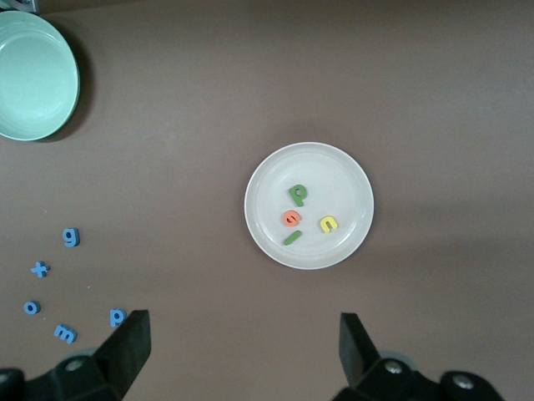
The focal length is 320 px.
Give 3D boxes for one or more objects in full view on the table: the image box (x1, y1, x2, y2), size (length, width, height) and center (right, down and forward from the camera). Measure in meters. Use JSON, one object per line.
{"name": "white plate", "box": [244, 142, 374, 270], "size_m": [0.194, 0.193, 0.021], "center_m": [0.065, 0.010, 0.511]}

